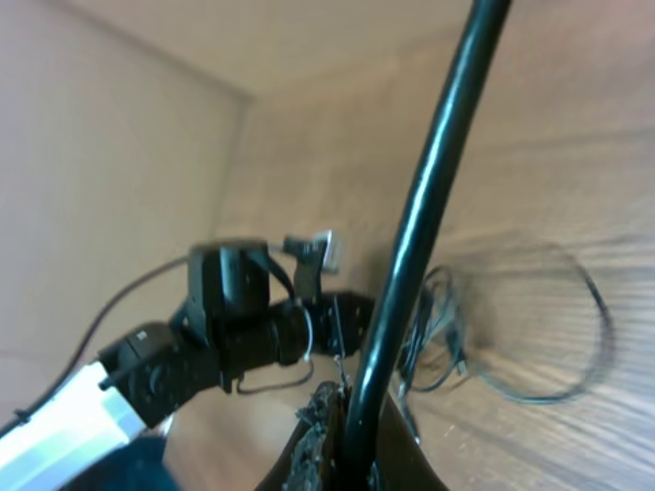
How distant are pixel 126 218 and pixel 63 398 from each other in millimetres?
653

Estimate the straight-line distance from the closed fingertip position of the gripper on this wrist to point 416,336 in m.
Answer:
0.39

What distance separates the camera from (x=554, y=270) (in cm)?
37.5

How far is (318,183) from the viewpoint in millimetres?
714

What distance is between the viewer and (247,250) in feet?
1.29

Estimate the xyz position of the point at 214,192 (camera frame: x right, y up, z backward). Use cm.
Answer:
(-25.2, 12.0, -102.8)

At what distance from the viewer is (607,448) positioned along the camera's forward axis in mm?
315

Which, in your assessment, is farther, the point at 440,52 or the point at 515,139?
the point at 440,52

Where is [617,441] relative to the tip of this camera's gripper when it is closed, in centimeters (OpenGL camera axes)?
(20.8, -11.1, -21.6)

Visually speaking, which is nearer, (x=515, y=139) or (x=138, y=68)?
(x=515, y=139)

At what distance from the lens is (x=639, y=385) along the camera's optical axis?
12.07 inches

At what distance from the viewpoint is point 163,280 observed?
995 millimetres

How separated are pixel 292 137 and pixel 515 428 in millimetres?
612

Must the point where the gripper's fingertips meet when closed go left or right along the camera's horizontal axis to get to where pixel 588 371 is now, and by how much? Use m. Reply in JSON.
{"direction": "right", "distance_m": 0.201}

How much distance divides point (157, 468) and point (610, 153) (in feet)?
3.37

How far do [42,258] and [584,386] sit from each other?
3.029 feet

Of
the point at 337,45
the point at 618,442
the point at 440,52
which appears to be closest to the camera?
the point at 618,442

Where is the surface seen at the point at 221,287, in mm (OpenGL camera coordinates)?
(-90, -36, -392)

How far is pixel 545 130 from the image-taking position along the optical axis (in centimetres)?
41.0

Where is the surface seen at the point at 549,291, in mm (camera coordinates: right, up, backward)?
(196, -40, -376)

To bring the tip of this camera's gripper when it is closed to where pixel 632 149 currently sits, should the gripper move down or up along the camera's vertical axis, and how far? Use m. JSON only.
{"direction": "up", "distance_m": 0.114}

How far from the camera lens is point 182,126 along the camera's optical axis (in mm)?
965

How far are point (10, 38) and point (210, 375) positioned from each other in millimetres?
763

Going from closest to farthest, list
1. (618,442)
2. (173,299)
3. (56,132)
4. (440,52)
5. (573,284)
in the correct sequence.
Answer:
1. (618,442)
2. (573,284)
3. (440,52)
4. (56,132)
5. (173,299)

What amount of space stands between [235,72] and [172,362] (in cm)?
70.4

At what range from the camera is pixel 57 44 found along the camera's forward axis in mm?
831
